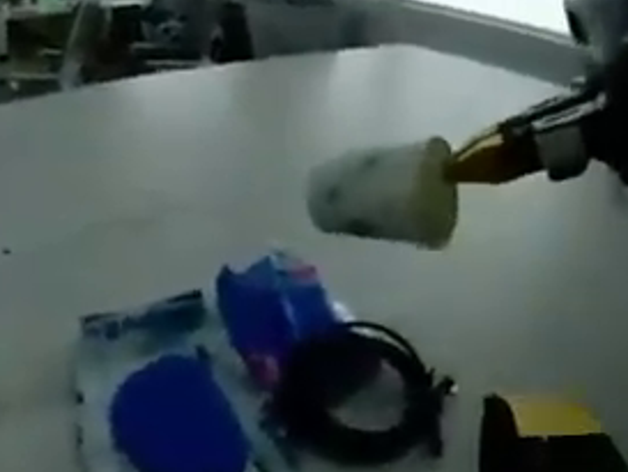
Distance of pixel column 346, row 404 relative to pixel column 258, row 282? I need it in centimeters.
They're about 13.4 cm apart.
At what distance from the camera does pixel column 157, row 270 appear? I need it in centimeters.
Roughly 44.5 cm from the viewpoint.
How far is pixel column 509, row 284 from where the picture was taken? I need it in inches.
Looks like 18.1 in.
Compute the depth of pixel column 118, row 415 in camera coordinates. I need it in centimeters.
30.3 cm, roughly.
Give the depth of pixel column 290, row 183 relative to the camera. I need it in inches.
23.7 in, roughly.
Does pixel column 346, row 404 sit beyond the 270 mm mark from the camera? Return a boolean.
true
